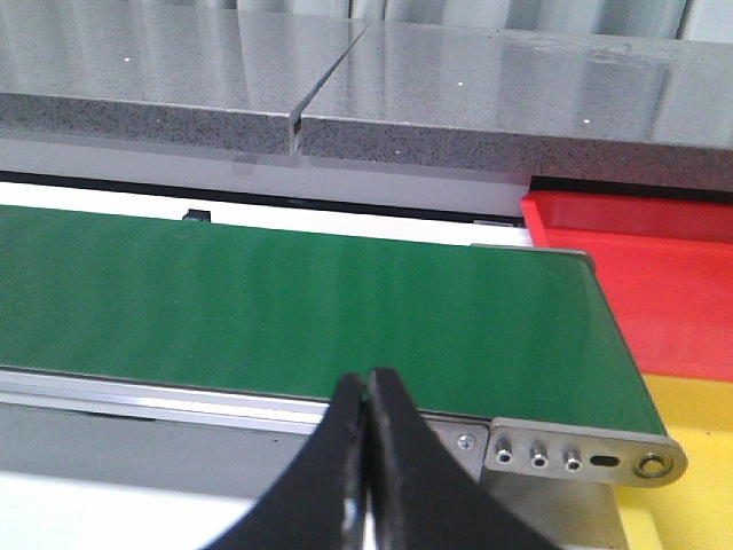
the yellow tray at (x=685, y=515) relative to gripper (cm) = right 15.6; down 14.6; forward 12.3
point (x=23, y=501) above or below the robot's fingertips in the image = below
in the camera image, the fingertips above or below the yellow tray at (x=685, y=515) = above
